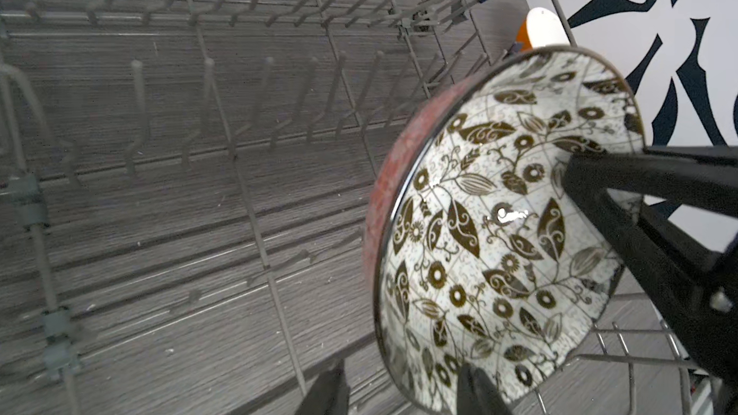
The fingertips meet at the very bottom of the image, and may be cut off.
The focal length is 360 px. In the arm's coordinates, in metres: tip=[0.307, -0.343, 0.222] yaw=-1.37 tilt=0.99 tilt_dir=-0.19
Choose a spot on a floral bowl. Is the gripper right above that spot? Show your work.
Floral bowl: pixel (494, 271)
Going straight down, the gripper lands at: (255, 371)
Gap right in the picture ≈ 0.082 m
Gap up in the picture ≈ 0.046 m
Picture right, in the arm's axes = (cos(yaw), sin(yaw)) = (cos(-1.37), sin(-1.37)) = (0.199, -0.980)
Picture up, in the arm's axes = (-sin(yaw), cos(yaw)) = (0.980, 0.199)
Move = gap right × picture right + gap up × picture up = 0.082 × (0.199, -0.980) + 0.046 × (0.980, 0.199) = (0.061, -0.071) m
New position = tip + move = (0.307, -0.343) + (0.061, -0.071) = (0.368, -0.414) m
Length of the move = √(0.061² + (-0.071)²) = 0.094 m
Lined up (within 0.02 m)? 0.094 ≥ 0.02, so no
